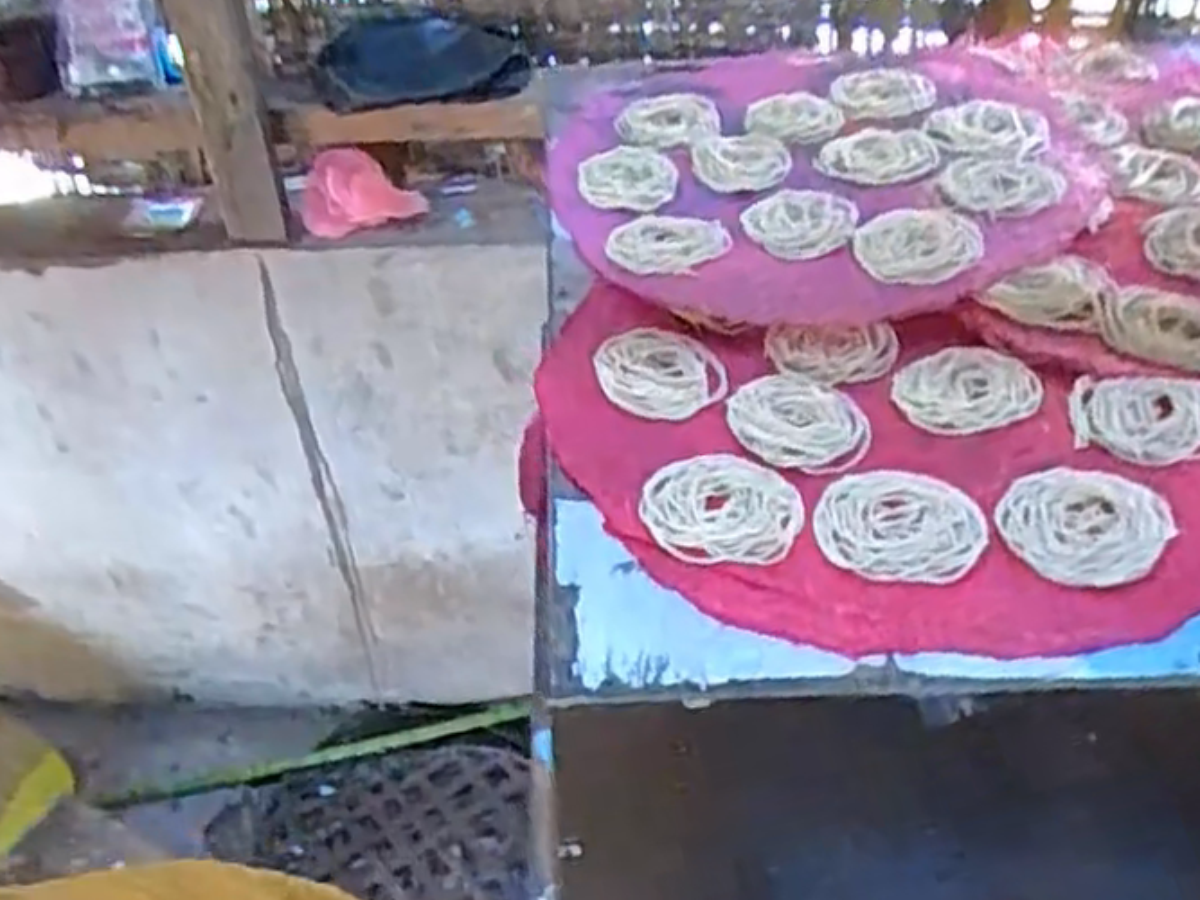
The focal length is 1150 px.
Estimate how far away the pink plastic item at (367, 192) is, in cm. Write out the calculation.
Endpoints: (299, 206), (429, 205)
True size ≈ 13.2 cm
Size in pixels = √((429 - 299)² + (206 - 205)²) = 130 px
Depth = focal length · true size / size in pixels = 1150 · 13.2 / 130 = 116.8 cm
